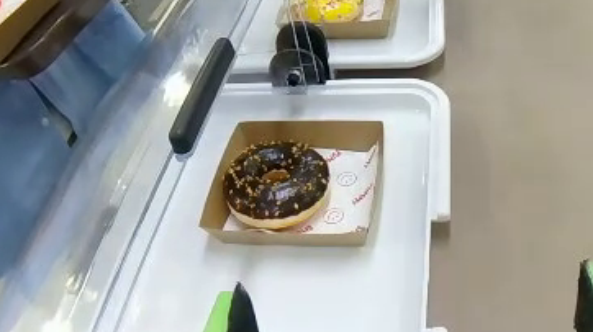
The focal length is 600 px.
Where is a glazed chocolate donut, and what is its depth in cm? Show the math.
Position in the image: (274, 185)
Edges: (223, 186), (328, 186)
Apparent size = 328 - 223 = 105 px
Physical size: about 9.0 cm
Depth = focal length * physical size / apparent size = 600 * 9.0 / 105 = 51.4 cm
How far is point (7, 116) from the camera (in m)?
0.523
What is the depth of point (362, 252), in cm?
46.8
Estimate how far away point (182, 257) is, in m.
0.485
